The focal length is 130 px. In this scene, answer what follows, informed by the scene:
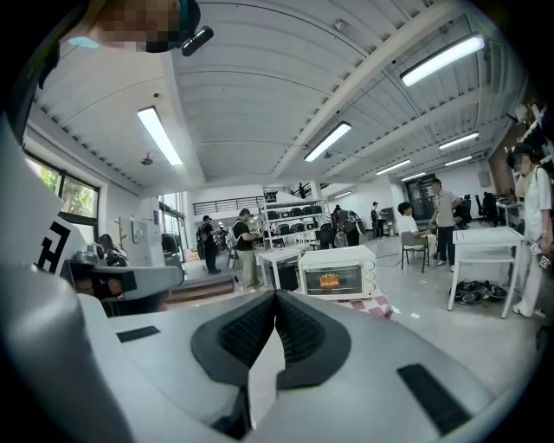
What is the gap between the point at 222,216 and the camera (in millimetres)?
5402

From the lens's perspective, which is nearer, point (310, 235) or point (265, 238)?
point (265, 238)

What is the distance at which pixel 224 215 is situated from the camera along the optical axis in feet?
17.780

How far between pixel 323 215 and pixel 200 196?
5.101m

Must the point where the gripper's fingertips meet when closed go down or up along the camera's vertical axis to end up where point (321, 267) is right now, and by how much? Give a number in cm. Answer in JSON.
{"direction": "down", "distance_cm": 18.0}

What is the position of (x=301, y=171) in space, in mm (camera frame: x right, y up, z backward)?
(775, 1703, -3926)

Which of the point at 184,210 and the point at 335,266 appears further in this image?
the point at 184,210

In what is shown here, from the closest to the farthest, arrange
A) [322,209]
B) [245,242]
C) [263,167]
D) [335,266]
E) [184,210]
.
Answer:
[335,266] < [245,242] < [263,167] < [322,209] < [184,210]

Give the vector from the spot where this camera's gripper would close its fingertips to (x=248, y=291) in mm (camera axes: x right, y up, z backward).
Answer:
(-605, -1327, -2405)

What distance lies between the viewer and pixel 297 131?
2.059m

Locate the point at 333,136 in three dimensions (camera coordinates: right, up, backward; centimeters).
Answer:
(90.0, 142.3, -174.4)

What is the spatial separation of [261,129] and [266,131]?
0.297 ft

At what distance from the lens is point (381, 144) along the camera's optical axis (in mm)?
2302

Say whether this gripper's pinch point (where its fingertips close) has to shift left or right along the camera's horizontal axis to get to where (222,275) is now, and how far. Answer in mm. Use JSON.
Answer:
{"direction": "left", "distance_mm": 1359}

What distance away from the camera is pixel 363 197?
502.6 centimetres

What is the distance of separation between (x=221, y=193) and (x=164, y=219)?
2588 millimetres

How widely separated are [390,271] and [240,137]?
12.533 ft

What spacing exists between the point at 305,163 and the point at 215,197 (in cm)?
409.3

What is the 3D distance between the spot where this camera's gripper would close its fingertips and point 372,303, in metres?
0.769

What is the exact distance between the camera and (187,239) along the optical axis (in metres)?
5.217

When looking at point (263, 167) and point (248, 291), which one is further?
point (263, 167)

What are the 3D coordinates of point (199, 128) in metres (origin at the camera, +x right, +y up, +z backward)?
(-1.168, 1.455, -1.512)

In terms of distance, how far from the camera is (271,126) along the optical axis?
184.8 centimetres

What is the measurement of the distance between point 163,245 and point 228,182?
301.0 cm

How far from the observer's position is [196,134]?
1618 millimetres

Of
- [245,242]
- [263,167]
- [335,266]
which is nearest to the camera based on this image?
[335,266]

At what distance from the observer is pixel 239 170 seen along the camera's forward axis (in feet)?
10.255
